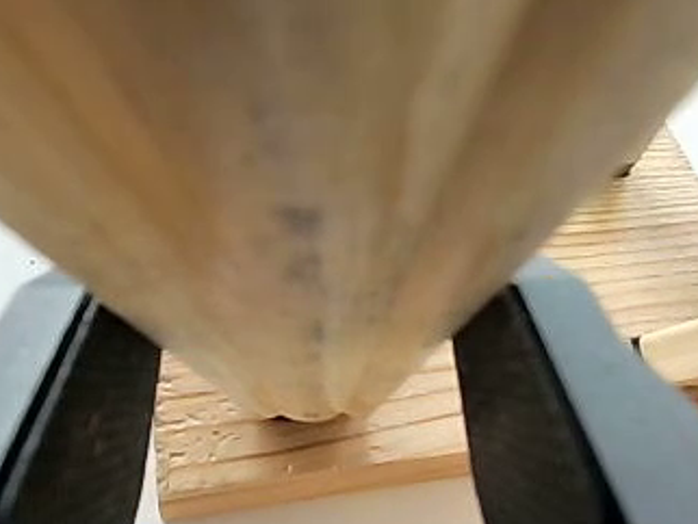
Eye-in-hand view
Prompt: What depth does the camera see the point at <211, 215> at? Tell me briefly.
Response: The depth at the point at <211, 215> is 2.2 inches.

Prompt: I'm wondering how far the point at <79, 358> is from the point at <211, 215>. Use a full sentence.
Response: The distance separating the point at <211, 215> and the point at <79, 358> is roughly 1.0 inches.

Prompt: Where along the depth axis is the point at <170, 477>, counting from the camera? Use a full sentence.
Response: From the viewpoint of this photo, the point at <170, 477> is 7.4 inches away.

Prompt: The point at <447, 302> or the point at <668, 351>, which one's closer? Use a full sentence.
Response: From the camera's viewpoint, the closer of the point at <668, 351> and the point at <447, 302> is the point at <447, 302>.

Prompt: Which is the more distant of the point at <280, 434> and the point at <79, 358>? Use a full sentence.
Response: Between the point at <79, 358> and the point at <280, 434>, the one that lies farther from the camera is the point at <280, 434>.

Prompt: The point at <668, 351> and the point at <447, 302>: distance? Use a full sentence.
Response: In the real scene, the point at <668, 351> and the point at <447, 302> are separated by 7.0 inches, point to point.

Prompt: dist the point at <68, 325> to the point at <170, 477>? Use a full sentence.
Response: The straight-line distance between the point at <68, 325> and the point at <170, 477> is 5.2 inches.

